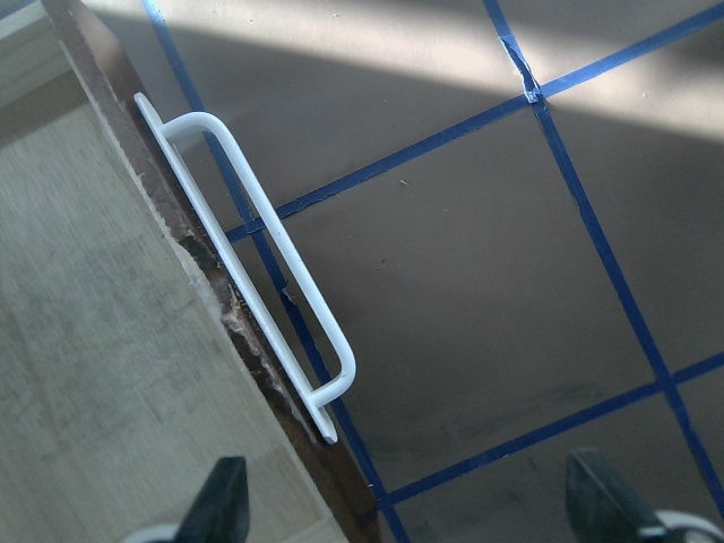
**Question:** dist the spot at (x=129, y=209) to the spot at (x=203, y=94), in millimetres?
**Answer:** 152 mm

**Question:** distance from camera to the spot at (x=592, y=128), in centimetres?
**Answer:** 39.0 cm

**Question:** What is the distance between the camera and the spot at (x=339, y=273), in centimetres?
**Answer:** 40.9 cm

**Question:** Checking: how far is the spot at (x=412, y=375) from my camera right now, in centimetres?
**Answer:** 40.8 cm

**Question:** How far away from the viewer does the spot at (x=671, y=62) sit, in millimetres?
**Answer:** 384 mm

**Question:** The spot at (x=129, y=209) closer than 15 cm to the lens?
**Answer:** no

